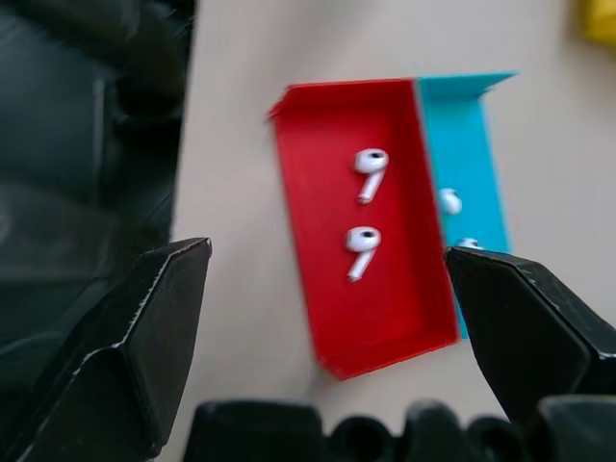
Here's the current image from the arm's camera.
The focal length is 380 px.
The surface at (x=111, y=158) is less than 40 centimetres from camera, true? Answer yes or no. No
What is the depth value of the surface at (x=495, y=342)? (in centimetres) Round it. 8 centimetres
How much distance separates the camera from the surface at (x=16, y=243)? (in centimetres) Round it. 29 centimetres
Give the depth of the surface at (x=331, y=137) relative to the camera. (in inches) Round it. 9 inches
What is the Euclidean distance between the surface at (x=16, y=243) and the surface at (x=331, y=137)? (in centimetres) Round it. 25 centimetres
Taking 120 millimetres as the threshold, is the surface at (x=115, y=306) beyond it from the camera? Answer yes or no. No
